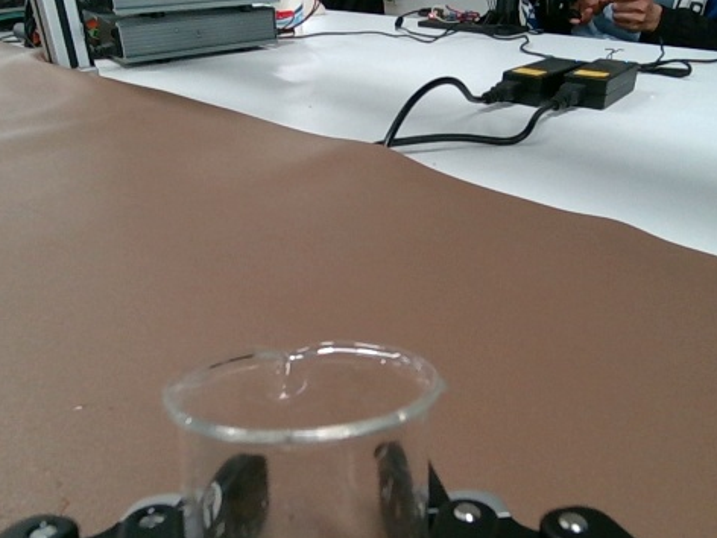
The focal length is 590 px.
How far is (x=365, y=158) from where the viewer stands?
0.422m

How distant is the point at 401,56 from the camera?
0.831 m

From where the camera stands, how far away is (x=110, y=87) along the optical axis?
63.8 cm

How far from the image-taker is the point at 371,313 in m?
0.257

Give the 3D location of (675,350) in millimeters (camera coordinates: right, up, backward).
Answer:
(124, -32, -230)

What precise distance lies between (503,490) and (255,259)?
0.567 ft

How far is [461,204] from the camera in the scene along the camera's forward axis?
0.354m

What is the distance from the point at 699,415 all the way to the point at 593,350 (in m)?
0.044

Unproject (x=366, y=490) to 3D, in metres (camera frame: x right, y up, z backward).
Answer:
(0.002, -0.044, -0.118)

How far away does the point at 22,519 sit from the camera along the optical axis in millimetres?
172

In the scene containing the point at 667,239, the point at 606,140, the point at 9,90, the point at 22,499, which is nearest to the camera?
the point at 22,499

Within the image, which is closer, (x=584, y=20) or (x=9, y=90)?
(x=9, y=90)

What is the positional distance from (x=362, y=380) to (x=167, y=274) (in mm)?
161

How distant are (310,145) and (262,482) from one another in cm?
36.4

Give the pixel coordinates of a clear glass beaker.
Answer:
(304,461)

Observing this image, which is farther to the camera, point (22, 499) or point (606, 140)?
point (606, 140)

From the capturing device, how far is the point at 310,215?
1.134ft

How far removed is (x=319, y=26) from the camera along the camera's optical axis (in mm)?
1116
